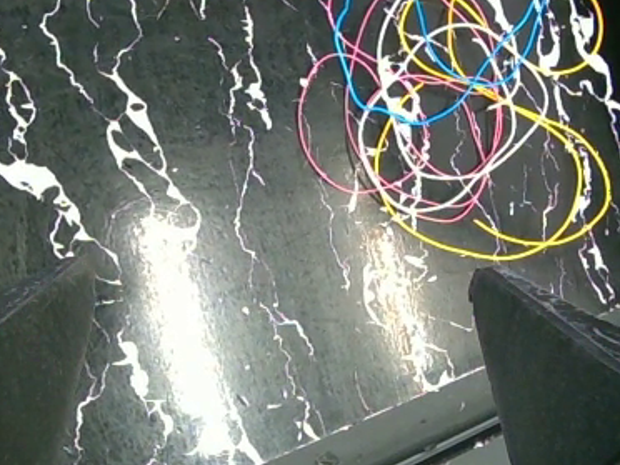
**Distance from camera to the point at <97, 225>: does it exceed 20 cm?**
yep

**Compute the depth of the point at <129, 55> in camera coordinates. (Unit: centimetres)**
roughly 33.0 cm

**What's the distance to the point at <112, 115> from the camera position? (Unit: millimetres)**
roughly 326 mm

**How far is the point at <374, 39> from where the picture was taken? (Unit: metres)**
roughly 0.391 m

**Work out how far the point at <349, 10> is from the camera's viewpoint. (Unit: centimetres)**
roughly 38.4 cm

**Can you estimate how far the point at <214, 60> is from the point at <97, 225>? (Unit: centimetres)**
roughly 10.8 cm

